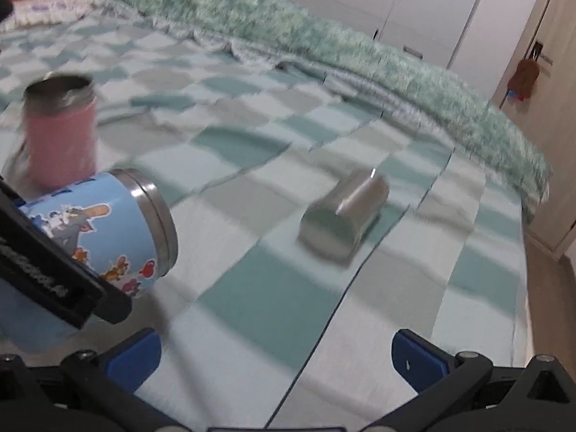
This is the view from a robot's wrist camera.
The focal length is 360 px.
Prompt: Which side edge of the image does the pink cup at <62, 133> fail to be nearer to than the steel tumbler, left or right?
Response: right

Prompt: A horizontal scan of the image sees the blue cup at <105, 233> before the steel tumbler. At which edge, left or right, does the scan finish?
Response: right

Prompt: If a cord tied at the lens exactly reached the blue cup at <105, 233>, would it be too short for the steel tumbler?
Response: yes

